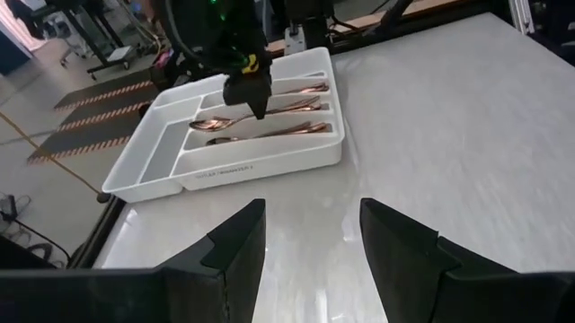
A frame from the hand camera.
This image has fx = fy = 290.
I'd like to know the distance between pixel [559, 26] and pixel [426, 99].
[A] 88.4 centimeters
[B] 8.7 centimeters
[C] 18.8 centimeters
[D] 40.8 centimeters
[D]

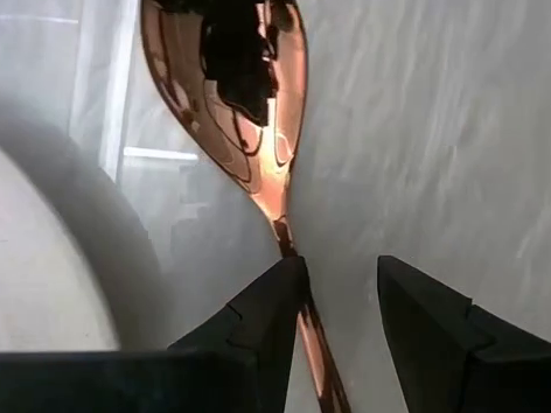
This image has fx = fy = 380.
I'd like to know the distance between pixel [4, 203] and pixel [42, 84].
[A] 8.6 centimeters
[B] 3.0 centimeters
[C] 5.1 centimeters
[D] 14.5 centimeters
[B]

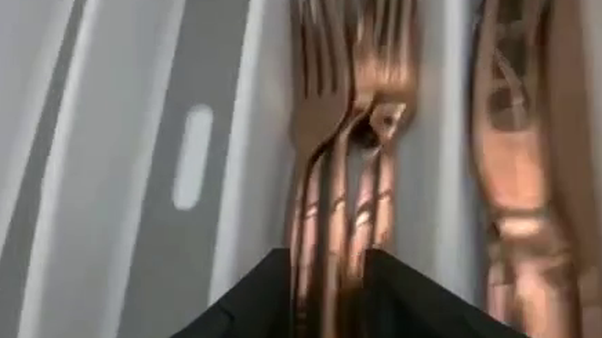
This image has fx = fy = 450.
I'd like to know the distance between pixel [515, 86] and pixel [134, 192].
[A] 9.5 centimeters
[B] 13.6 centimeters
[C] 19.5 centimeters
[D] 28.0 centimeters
[B]

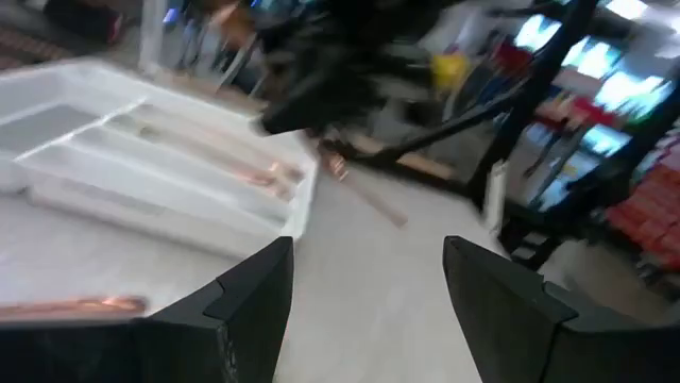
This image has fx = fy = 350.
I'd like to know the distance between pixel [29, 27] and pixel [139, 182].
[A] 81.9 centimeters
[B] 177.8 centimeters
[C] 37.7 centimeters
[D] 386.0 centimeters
[D]

